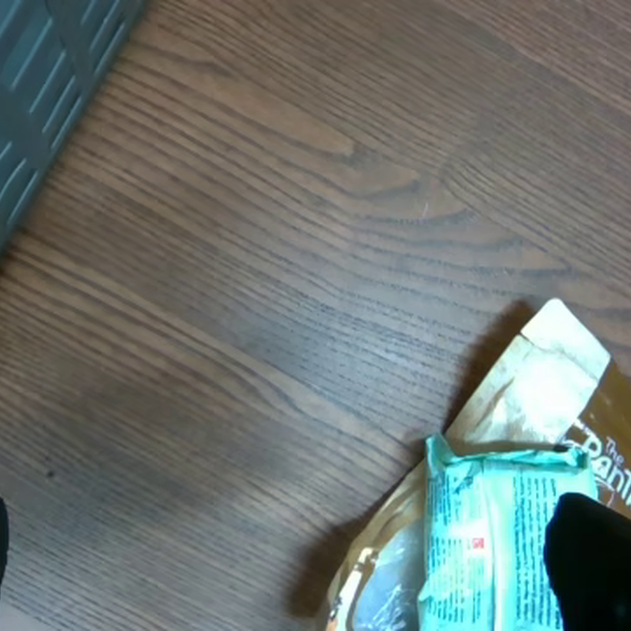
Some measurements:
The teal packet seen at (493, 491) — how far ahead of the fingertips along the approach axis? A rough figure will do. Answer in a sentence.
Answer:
Projected onto the approach axis, the distance from the fingertips to the teal packet seen at (493, 491) comes to 5 inches.
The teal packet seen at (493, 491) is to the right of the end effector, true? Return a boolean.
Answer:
true
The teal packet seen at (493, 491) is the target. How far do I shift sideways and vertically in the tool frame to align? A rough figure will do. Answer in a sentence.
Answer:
To center the teal packet seen at (493, 491) on the tool axis, the gripper moves 4 inches right and 4 inches down.
